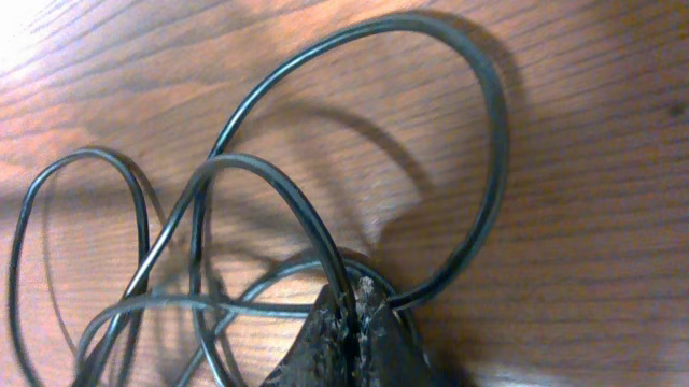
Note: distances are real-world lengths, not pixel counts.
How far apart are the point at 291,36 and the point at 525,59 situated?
0.08 m

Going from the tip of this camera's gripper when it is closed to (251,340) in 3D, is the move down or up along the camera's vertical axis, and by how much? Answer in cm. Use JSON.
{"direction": "down", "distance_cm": 2.3}

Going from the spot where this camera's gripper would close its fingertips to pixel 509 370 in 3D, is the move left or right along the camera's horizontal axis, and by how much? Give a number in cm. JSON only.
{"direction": "right", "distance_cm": 4.6}

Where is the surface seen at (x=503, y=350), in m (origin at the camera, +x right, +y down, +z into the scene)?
(0.045, 0.044, 0.096)

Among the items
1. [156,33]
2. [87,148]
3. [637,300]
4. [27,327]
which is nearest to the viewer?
[637,300]

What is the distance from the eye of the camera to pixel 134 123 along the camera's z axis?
173 millimetres

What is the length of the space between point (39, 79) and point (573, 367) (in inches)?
12.04

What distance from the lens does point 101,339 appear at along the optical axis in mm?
182

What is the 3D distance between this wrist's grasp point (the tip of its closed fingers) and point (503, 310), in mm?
45

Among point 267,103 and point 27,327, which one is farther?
point 27,327

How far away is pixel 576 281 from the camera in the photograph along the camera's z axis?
88mm

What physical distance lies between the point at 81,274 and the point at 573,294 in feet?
0.76

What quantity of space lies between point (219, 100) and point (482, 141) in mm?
106

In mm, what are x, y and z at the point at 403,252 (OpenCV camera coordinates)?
(19, 19, 109)

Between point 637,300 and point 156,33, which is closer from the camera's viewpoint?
point 637,300

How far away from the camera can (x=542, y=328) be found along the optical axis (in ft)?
0.30

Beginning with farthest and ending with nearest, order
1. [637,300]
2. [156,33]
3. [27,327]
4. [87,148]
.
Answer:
[27,327] > [87,148] > [156,33] > [637,300]

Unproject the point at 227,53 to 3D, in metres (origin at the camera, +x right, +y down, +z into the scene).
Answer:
(-0.047, -0.058, 0.144)

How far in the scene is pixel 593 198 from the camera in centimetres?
8.7

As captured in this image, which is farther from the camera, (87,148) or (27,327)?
(27,327)

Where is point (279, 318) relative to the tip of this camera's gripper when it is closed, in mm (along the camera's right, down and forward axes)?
(-23, 13, 35)

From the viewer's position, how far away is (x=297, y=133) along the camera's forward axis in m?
0.13

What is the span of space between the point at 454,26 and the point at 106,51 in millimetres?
182

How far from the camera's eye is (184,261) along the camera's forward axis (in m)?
0.15

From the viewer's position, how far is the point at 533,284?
0.09 meters

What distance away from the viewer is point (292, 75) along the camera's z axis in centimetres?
12.9

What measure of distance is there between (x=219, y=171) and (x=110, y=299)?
10.4cm
